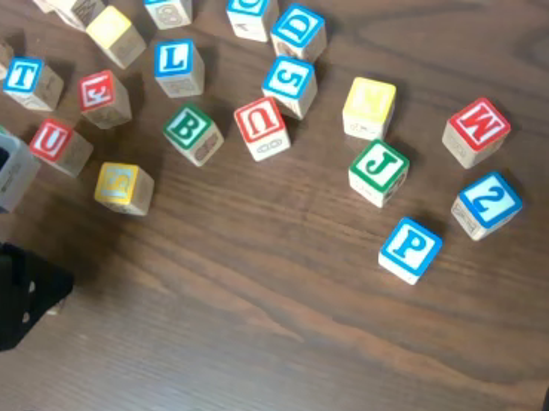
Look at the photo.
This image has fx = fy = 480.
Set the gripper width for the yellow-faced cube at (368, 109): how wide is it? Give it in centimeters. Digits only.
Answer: 3.3
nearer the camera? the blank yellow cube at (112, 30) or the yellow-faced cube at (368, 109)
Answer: yellow-faced cube
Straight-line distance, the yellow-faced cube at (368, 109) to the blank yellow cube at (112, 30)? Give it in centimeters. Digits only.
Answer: 21.8
